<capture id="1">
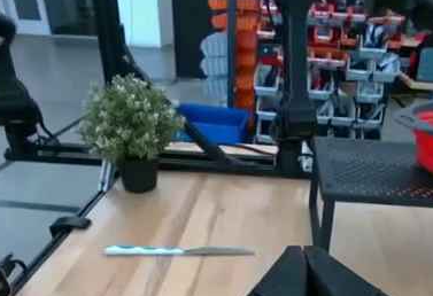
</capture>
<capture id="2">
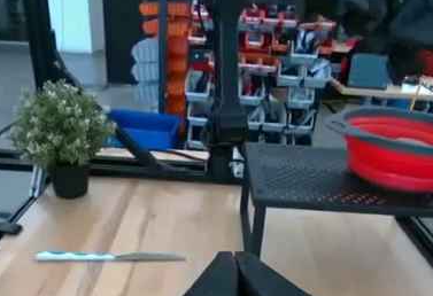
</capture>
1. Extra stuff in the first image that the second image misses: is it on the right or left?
Left.
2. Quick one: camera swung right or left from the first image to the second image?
Right.
